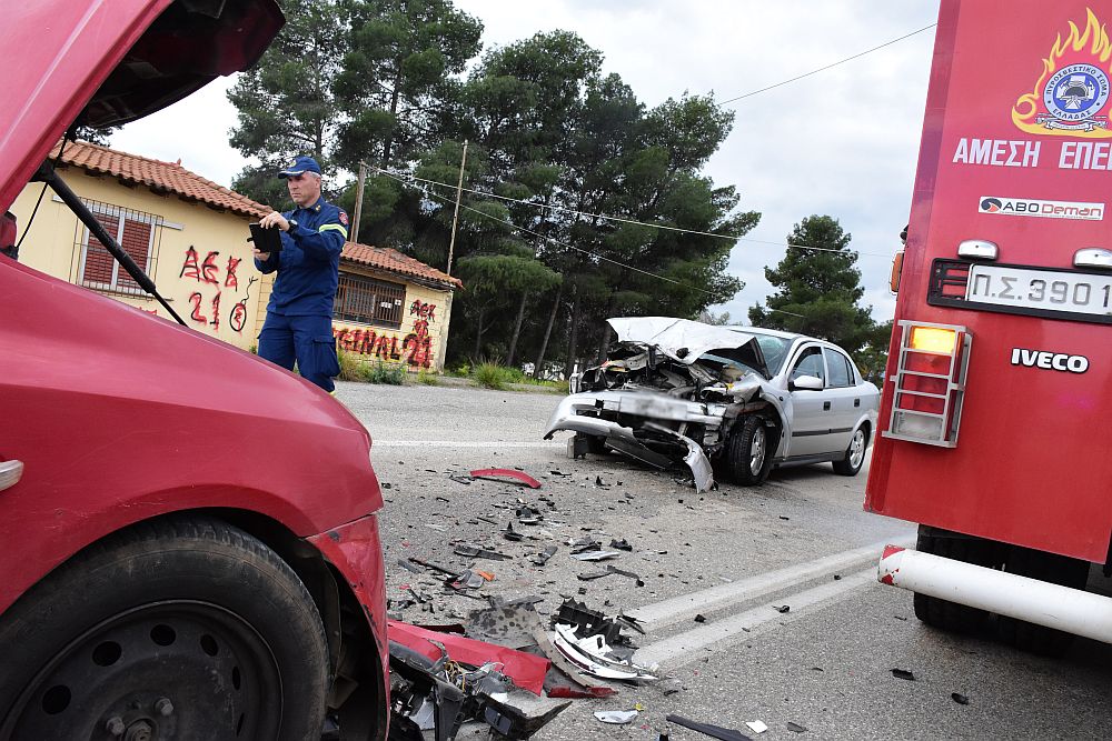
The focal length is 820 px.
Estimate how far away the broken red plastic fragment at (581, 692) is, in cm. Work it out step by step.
Endpoints: (546, 691), (615, 691)
Physical size ~ 26.7 cm
Apparent size = 615 - 546 = 69 px
Depth = focal length * physical size / apparent size = 820 * 26.7 / 69 = 317.3 cm
